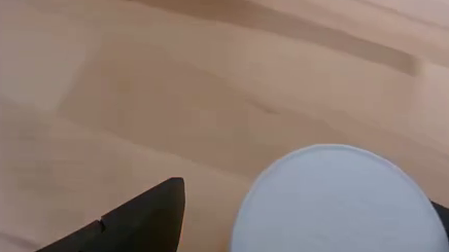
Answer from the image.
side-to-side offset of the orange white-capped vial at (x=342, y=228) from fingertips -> 0.009 m right.
